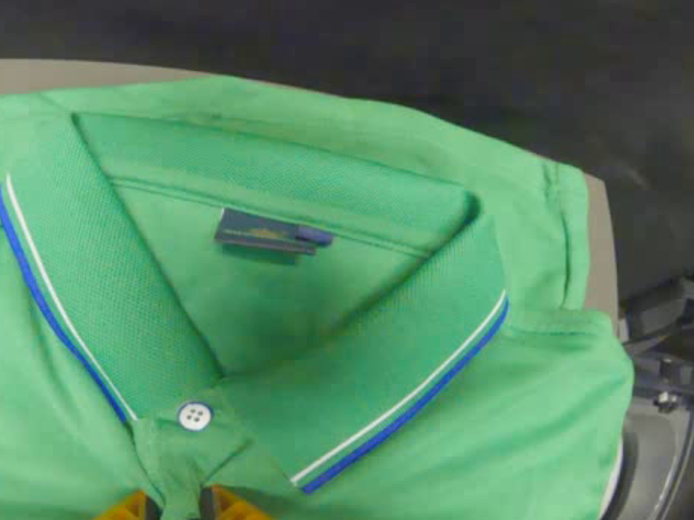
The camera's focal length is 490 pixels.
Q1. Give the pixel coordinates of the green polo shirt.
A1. x=53, y=390

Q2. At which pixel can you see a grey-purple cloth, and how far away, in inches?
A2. I don't see a grey-purple cloth.

